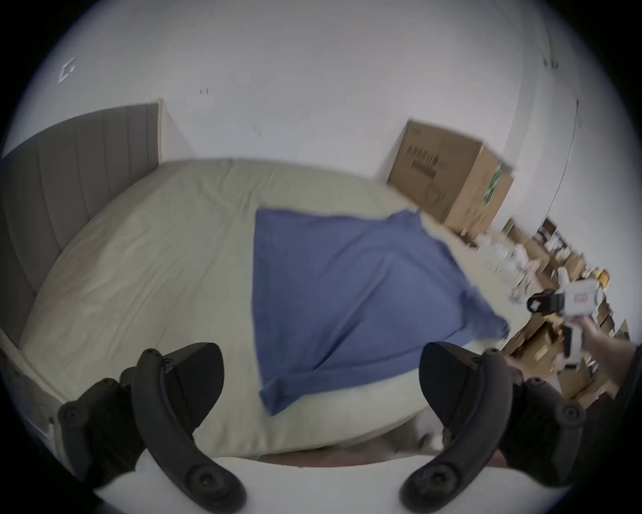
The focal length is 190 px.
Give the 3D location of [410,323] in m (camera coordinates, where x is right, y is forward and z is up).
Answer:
(0.165, 0.316, -0.122)

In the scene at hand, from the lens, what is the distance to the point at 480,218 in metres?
0.874

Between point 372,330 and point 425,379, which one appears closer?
point 425,379

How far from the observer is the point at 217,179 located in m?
0.600

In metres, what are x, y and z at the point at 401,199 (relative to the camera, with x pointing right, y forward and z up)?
(0.456, 0.992, 0.330)

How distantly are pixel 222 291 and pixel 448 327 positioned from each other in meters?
0.441

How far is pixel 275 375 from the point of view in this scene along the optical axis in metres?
0.204

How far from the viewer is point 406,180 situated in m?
1.077

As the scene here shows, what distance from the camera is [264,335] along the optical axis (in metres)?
0.242

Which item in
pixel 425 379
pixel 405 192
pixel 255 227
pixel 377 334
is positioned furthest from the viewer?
pixel 405 192

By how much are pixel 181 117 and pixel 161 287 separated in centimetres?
102.2

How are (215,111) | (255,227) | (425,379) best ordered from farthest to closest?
(215,111)
(255,227)
(425,379)

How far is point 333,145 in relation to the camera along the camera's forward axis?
1017 millimetres

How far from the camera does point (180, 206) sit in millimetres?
415

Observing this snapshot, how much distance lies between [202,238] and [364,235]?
399 millimetres

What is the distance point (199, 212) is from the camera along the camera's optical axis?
1.368 ft

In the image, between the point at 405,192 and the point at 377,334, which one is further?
the point at 405,192

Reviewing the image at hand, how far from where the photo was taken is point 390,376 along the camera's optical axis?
0.768 ft

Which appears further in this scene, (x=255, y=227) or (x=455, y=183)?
(x=455, y=183)

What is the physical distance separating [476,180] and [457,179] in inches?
4.25

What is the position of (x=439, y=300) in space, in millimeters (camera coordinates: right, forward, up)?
(280, 386, -99)

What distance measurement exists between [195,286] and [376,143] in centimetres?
125.2
